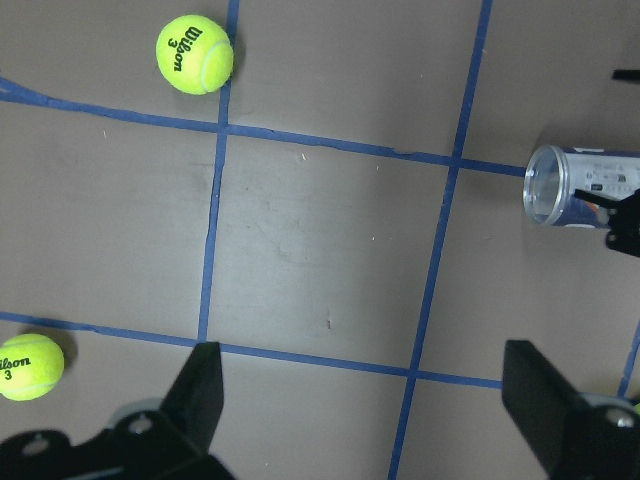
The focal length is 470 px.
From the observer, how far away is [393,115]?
1.537 ft

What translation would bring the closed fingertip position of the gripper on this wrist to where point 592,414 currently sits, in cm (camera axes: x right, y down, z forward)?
(4.8, 0.1, -5.5)

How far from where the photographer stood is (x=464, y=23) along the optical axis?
0.450 m

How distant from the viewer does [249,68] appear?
0.459 metres

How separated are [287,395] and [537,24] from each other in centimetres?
46.7

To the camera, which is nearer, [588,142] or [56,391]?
[588,142]

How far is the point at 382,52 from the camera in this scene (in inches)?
17.96

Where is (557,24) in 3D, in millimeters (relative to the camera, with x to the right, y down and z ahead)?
(222, -207, 451)

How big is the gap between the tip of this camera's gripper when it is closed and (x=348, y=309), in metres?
0.355

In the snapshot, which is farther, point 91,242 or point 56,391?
point 56,391

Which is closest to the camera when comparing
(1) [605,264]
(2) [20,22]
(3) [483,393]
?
(2) [20,22]

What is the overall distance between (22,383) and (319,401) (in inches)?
12.06

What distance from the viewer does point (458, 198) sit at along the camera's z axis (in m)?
0.486

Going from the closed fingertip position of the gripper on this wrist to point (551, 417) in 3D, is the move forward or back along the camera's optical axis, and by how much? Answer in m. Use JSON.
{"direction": "back", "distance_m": 0.047}

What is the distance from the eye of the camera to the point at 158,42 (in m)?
0.409

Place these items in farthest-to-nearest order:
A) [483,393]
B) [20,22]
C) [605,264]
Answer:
[483,393], [605,264], [20,22]

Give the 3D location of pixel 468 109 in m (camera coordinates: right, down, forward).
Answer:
(0.140, -0.129, 0.467)

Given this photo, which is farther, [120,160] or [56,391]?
[56,391]

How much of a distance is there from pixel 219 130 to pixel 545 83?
0.328 meters

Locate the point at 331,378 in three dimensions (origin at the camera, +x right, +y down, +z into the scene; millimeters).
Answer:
(4, 159, 529)

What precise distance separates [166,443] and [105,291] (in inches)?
18.35

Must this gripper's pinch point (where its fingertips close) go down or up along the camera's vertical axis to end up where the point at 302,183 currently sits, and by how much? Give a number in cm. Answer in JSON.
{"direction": "up", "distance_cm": 9.5}

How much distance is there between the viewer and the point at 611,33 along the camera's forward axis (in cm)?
45.2

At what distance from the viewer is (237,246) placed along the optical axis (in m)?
0.497

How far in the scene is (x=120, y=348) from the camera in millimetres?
522

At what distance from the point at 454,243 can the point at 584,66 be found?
214mm

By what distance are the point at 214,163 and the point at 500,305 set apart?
34.1 cm
